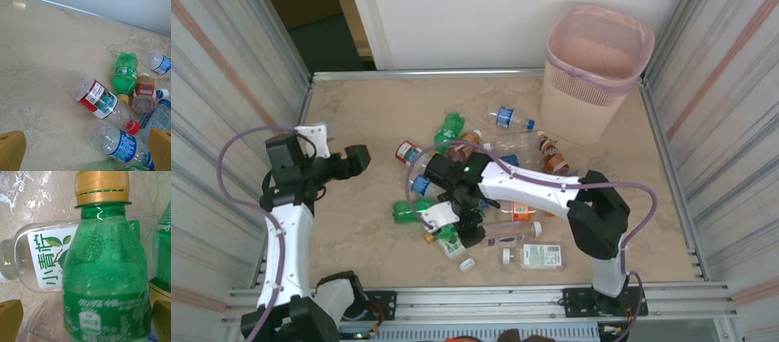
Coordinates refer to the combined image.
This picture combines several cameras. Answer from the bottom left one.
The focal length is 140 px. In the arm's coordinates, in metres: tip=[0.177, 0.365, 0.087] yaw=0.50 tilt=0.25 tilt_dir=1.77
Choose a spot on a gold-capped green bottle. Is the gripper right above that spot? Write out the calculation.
Gold-capped green bottle: pixel (104, 278)
Where the gripper would land: (87, 306)
Error right in the image ≈ 0.007 m
Error up in the image ≈ 0.028 m
Image right, in the arm's axes = (cos(yaw), sin(yaw)) = (cos(0.50), sin(0.50)) = (0.878, 0.479)
Image up, in the arm's axes = (-sin(yaw), cos(yaw)) = (-0.479, 0.878)
Move = error right * image right + error up * image up = 0.007 * (0.878, 0.479) + 0.028 * (-0.479, 0.878) = (-0.007, 0.028) m
New position = tip + move = (0.177, 0.365) + (-0.007, 0.028) = (0.170, 0.393) m
Length of the move = sqrt((-0.007)^2 + 0.028^2) = 0.029 m
Lined up (within 0.02 m)? 0.029 >= 0.02, so no
